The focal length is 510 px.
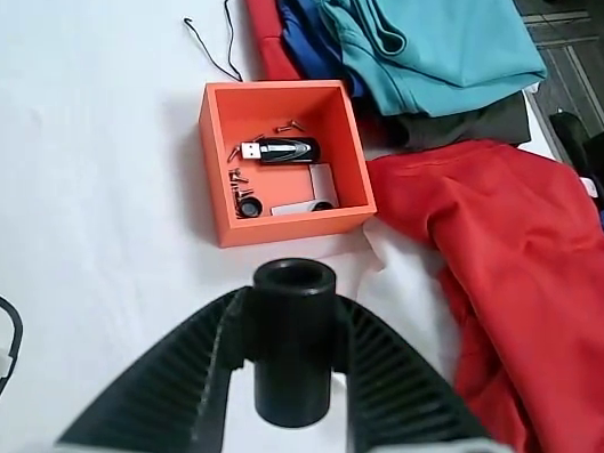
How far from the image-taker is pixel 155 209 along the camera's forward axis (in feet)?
1.160

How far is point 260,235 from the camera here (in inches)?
13.54

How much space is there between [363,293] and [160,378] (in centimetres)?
25.6

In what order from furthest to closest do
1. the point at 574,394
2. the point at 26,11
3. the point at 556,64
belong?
1. the point at 556,64
2. the point at 26,11
3. the point at 574,394

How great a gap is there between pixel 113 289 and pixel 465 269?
22.1 cm

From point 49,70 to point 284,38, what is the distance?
16.9cm

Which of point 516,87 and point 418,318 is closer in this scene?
point 418,318

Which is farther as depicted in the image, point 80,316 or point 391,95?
point 391,95

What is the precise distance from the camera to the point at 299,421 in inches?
5.49

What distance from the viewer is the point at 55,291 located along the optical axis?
321 mm

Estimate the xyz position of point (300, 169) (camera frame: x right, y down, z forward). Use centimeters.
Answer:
(-0.1, -4.3, 39.0)

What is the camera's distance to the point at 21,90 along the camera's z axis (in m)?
0.354

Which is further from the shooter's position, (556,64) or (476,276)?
(556,64)

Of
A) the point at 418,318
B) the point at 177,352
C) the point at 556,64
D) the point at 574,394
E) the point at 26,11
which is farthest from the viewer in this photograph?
the point at 556,64

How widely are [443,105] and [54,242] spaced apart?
0.285 metres

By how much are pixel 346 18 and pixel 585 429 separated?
0.303m

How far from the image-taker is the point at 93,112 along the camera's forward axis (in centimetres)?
36.3

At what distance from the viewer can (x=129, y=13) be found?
393 mm

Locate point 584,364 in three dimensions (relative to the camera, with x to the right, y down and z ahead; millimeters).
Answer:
(164, 80, 296)

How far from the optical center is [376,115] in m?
0.396

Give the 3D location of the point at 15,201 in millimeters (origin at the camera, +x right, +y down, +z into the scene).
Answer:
(-182, -16, 332)

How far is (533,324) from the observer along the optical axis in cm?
29.8

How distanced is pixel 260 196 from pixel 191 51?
0.127 meters
